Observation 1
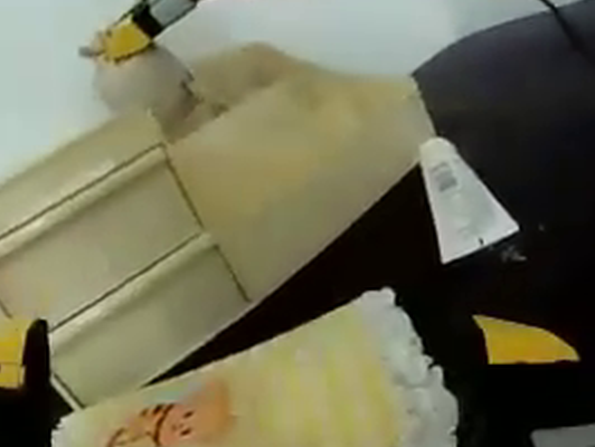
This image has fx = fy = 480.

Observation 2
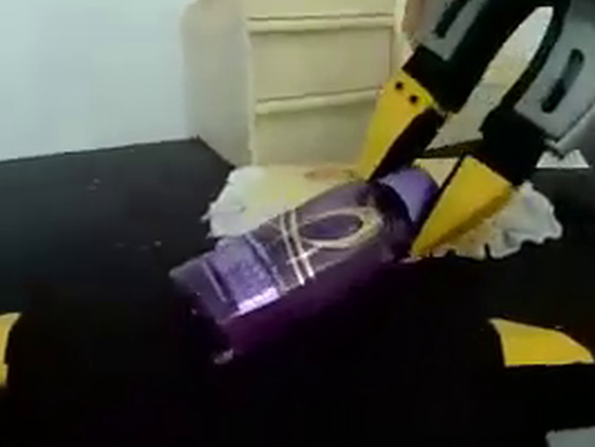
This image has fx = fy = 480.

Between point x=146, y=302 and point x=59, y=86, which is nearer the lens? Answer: point x=146, y=302
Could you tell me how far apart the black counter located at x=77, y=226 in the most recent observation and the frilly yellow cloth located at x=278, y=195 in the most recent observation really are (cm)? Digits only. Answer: 13.0
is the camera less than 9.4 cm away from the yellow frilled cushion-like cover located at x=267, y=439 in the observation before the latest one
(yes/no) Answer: No.
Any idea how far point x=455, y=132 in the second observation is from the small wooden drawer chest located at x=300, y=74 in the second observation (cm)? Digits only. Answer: 17.2
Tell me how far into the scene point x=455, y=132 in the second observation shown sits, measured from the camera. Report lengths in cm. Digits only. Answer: 42.4
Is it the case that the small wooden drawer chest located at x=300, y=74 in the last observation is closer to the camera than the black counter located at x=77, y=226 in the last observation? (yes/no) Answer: No.
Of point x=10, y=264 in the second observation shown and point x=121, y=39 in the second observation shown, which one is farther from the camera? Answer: point x=121, y=39 in the second observation shown
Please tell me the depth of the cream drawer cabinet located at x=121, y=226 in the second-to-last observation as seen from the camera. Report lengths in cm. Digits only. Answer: 25.1
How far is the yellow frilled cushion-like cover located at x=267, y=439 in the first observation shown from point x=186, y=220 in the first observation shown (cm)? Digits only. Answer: 14.7
